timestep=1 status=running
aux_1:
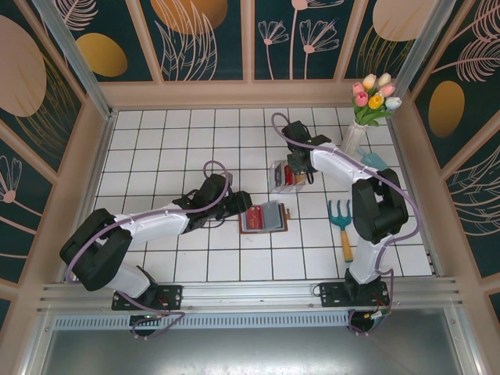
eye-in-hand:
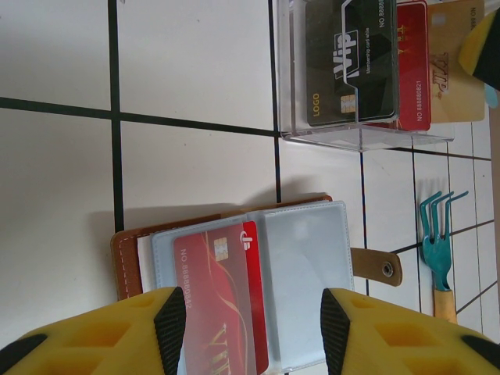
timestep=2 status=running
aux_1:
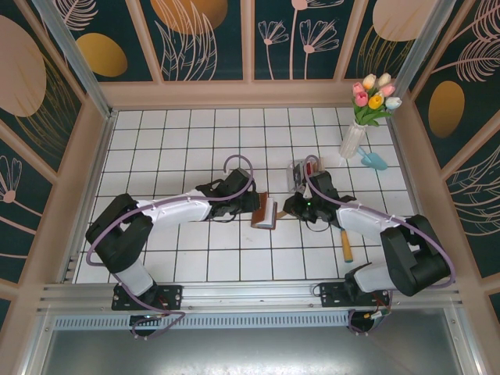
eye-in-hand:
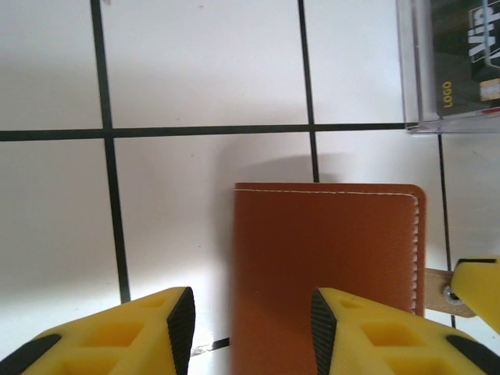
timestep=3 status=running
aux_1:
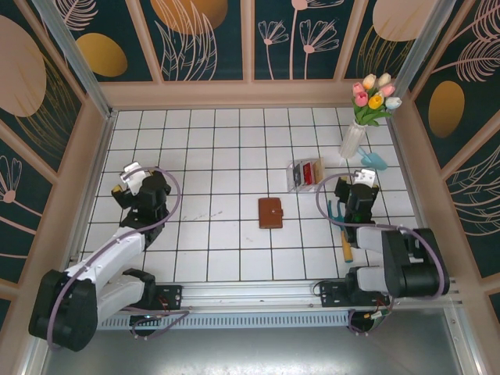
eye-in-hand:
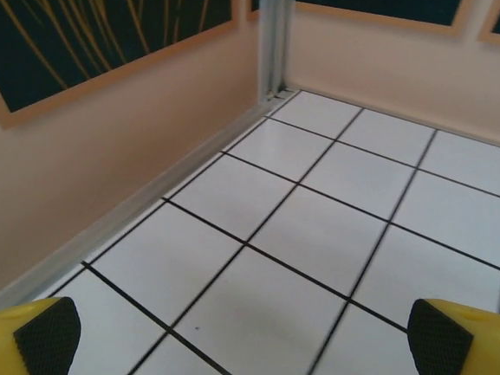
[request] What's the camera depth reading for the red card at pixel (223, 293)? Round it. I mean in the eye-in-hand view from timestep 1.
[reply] Approximately 15 centimetres.
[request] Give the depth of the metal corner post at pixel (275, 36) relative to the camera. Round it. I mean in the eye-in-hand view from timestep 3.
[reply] About 53 centimetres.
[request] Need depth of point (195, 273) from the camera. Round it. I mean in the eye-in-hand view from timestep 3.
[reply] About 29 centimetres.
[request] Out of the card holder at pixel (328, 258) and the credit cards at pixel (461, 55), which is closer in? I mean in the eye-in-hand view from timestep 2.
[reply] Closer: the card holder
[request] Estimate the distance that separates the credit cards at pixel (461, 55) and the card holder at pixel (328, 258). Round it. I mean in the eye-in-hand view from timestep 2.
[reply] I'd say 15 centimetres.
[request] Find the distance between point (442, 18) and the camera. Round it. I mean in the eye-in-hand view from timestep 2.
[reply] Around 19 centimetres.
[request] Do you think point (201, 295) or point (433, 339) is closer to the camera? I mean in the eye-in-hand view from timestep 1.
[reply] Point (433, 339) is closer to the camera.
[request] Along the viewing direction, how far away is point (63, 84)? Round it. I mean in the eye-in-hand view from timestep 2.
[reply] 12 centimetres, roughly.
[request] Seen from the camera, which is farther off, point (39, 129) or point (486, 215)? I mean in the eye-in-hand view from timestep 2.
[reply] Point (486, 215) sits farther back.
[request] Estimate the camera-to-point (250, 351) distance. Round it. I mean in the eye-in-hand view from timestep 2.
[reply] About 13 centimetres from the camera.
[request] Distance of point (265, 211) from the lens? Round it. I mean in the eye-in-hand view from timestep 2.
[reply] 13 centimetres from the camera.
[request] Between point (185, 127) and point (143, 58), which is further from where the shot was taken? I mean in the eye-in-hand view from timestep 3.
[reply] Point (185, 127) is further away.
